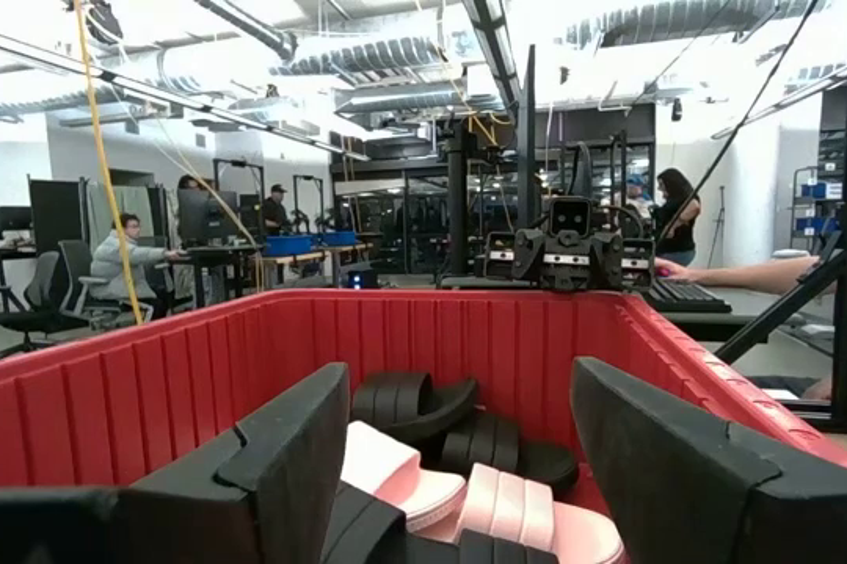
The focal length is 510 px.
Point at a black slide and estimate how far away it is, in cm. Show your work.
Location: (483, 441)
Edge pixels: (445, 437), (576, 464)
Span in the image = √((576 - 445)² + (464 - 437)²) = 134 px
Actual span ≈ 13.7 cm
Distance = focal length · actual span / span in the image = 510 · 13.7 / 134 = 52.1 cm
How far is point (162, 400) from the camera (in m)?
0.44
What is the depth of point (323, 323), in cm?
63.5
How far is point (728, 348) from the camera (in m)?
0.68
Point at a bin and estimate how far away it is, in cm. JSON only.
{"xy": [79, 414], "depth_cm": 35.6}
